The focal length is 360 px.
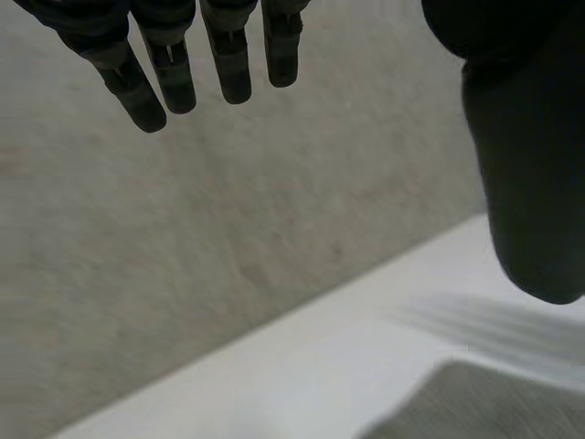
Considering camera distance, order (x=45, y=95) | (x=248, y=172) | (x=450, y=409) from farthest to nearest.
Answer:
(x=248, y=172) → (x=45, y=95) → (x=450, y=409)

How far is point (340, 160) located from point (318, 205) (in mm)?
107

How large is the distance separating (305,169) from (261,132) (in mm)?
113

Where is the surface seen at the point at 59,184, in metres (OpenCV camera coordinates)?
(-0.355, -0.058, 0.541)

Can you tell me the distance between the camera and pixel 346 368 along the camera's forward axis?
492 millimetres

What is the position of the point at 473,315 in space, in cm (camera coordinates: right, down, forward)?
(26.5, 13.7, 52.6)

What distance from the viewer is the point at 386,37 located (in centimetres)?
78.6

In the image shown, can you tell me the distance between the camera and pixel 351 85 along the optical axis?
75.2cm

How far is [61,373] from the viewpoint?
54.7cm

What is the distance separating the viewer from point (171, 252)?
2.002ft

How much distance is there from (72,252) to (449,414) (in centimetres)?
55.7

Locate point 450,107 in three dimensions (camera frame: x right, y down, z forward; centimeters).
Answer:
(38.3, -28.1, 87.1)

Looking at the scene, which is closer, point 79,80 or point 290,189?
point 79,80

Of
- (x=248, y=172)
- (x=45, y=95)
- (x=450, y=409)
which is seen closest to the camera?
(x=450, y=409)

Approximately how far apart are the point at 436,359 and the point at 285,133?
0.47m

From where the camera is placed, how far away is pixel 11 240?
1.698 ft

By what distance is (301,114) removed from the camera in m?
0.70

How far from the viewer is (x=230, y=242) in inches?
25.67

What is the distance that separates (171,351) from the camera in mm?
612

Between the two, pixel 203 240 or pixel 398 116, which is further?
pixel 398 116

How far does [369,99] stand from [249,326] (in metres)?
0.53

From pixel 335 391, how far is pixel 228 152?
0.43 meters

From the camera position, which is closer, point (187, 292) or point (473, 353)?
point (473, 353)
